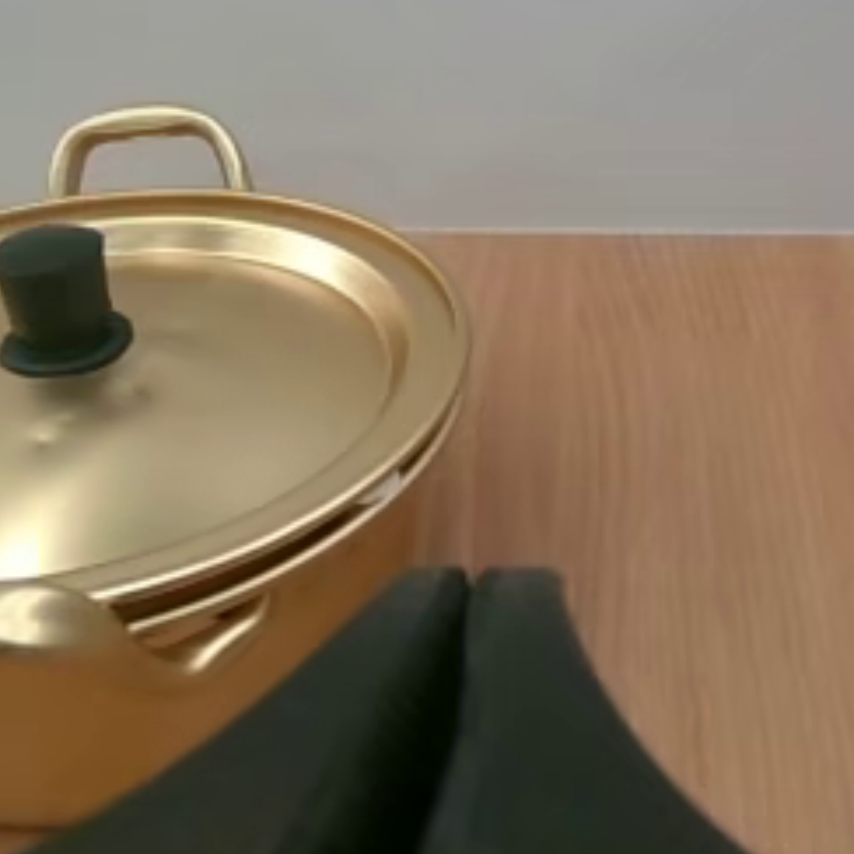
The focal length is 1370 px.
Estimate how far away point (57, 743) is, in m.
0.242
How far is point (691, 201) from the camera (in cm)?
50.2
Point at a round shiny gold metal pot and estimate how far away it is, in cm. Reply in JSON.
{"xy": [26, 666], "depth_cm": 22.2}
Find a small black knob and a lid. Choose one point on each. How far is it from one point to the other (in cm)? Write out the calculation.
Small black knob: at (64, 334), depth: about 28.3 cm
Lid: at (103, 397), depth: about 27.7 cm
Difference across the image: about 1.6 cm
Depth difference = 28.3 - 27.7 = 0.6 cm
Distance = sqrt(difference across the image^2 + depth difference^2) = sqrt(1.6^2 + 0.6^2) = 1.7 cm
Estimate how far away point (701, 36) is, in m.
0.470
